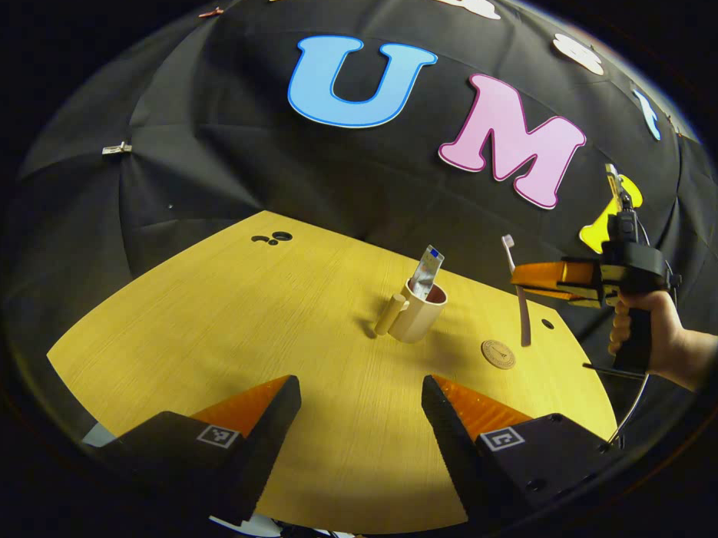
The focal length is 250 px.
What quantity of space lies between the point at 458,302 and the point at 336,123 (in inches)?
22.17

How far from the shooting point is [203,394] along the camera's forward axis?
21.5 cm

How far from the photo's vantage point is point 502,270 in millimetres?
642

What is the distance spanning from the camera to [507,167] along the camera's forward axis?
45.4 centimetres

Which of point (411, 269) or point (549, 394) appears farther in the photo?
point (411, 269)

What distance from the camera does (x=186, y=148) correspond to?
482 millimetres

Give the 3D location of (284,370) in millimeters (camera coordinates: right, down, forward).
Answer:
(-100, 153, 292)

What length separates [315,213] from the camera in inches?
26.68

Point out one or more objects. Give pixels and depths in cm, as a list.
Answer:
- tabletop [243,328]: 33.2 cm
- cup [418,311]: 35.7 cm

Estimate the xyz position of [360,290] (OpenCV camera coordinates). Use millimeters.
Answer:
(3, 50, 501)

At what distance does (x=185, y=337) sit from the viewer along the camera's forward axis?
27.5 cm

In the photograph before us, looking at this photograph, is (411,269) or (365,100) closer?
(365,100)

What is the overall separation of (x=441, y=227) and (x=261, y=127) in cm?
56.3

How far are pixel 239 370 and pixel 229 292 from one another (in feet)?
0.559

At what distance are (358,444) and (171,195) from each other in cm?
79.5

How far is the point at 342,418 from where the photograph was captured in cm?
25.0

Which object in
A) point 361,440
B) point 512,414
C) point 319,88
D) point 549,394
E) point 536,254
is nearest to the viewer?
point 512,414

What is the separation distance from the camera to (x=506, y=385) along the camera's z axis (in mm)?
344
